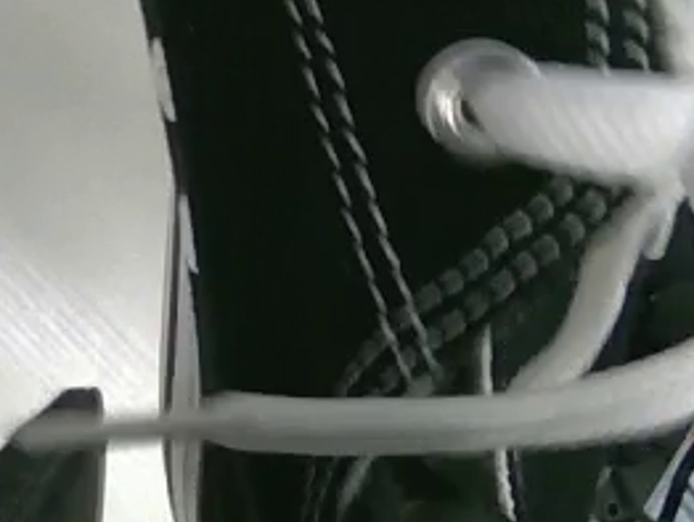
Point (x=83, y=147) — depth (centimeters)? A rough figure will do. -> 38 cm, roughly.
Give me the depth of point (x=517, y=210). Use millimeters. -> Point (x=517, y=210) sits about 119 mm away.
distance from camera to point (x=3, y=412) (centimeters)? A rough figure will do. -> About 35 cm.
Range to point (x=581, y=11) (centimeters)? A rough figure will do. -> Its depth is about 11 cm.
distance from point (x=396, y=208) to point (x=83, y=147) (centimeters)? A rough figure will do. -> That's roughly 28 cm.
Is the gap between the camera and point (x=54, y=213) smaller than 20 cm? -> No.
